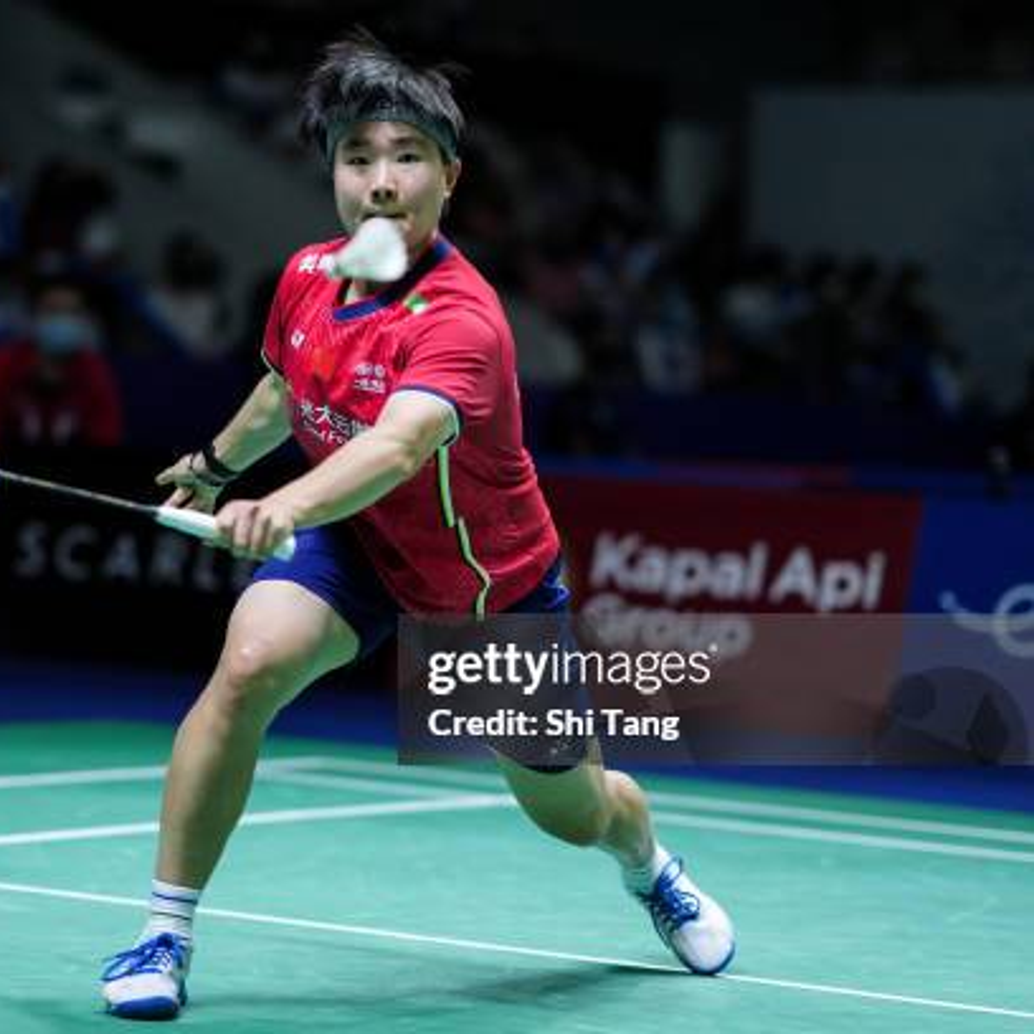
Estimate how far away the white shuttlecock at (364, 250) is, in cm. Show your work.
Opposite edges: (330, 260), (409, 260)
True size ≈ 14.7 cm
Apparent size = 409 − 330 = 79 px
Focal length ≈ 5400 px
Distance from the camera = focal length × true size ÷ apparent size = 5400 × 14.7 ÷ 79 = 1004.8 cm
